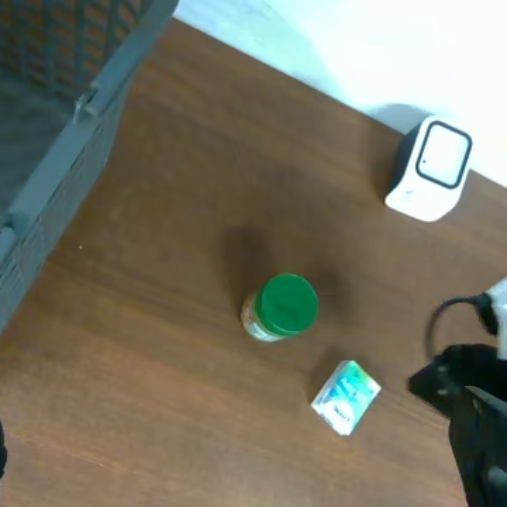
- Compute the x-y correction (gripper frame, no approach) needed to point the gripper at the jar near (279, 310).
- right: 5.3 cm / down: 20.2 cm
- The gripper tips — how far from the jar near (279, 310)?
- 40.8 cm
